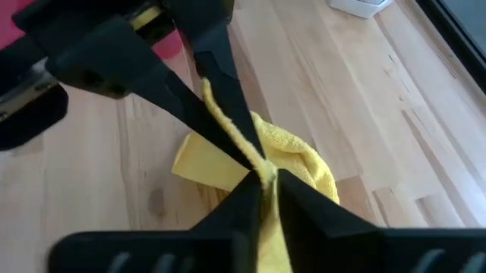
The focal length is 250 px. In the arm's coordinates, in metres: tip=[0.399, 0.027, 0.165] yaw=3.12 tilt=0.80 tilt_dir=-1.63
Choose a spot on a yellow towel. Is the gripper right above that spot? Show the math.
Yellow towel: pixel (291, 155)
Where the gripper would land: (248, 223)
Error right in the image ≈ 0.048 m
Error up in the image ≈ 0.074 m
Image right, in the arm's axes = (cos(yaw), sin(yaw)) = (cos(3.12), sin(3.12)) = (-1.000, 0.022)
Image up, in the arm's axes = (-sin(yaw), cos(yaw)) = (-0.022, -1.000)
Move = error right · image right + error up · image up = 0.048 · (-1.000, 0.022) + 0.074 · (-0.022, -1.000) = (-0.050, -0.073) m
New position = tip + move = (0.399, 0.027) + (-0.050, -0.073) = (0.349, -0.046) m
Length of the move = √((-0.050)² + (-0.073)²) = 0.088 m
Lined up (within 0.02 m)? 0.088 ≥ 0.02, so no
